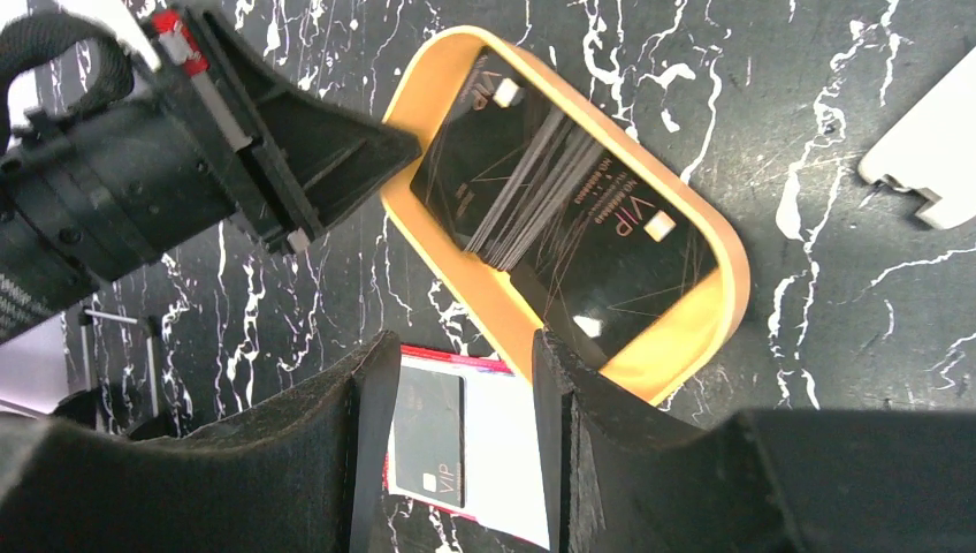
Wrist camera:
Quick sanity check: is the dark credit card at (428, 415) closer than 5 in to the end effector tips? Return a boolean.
false

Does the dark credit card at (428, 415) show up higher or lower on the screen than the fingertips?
lower

